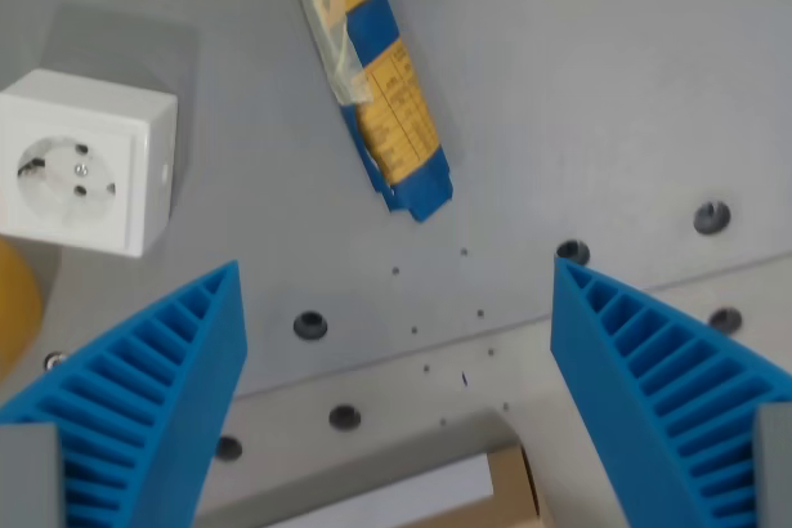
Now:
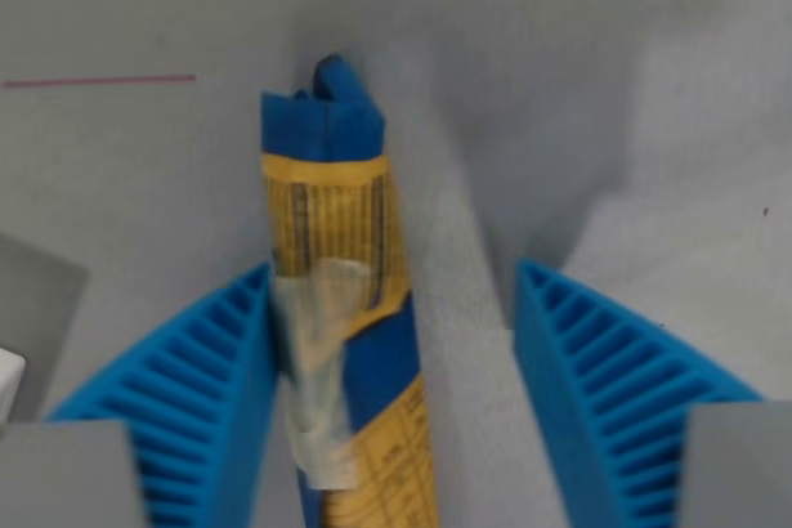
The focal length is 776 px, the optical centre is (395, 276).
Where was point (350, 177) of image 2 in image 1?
out of view
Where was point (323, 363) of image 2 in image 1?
[336, 24]
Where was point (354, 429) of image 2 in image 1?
[363, 64]
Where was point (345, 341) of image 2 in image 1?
[346, 13]
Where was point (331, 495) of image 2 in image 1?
[359, 107]
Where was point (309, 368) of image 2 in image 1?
[327, 26]
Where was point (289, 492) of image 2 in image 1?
[345, 152]
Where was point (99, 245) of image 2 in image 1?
[199, 7]
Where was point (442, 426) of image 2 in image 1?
[425, 82]
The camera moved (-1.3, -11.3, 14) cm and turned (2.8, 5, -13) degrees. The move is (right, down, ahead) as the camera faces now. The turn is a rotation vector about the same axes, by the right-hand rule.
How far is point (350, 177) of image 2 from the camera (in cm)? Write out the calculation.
Same point in image 1: out of view, so can't triangulate
Depth ≈ 15.7 cm
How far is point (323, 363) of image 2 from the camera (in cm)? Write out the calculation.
Same point in image 1: (336, 24)
Lens distortion: small
Without the rotation = (336, 24) rotated by (-2.8, -5, 13) degrees = (323, 49)
Parallax in y = 49 - 363 = -314 px
Pixels from centre = 49 - 276 = -227 px
Depth = (focal length · move down - pixels from centre · move ahead) / parallax = (776 · (-11.3) - (-227) · 14) / (-314) = (-8768.8 - (-3178)) / (-314) = -5590.8 / (-314) = 17.8 cm
